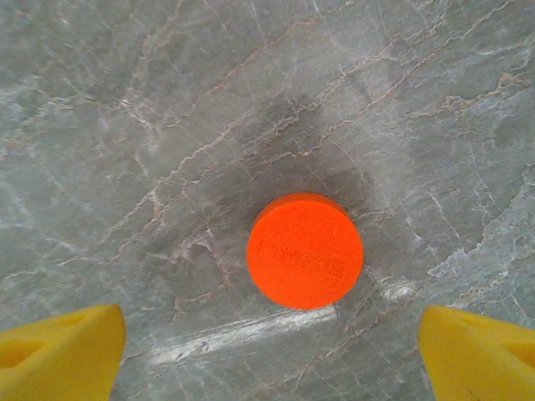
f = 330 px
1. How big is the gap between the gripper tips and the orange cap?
2.0 inches.
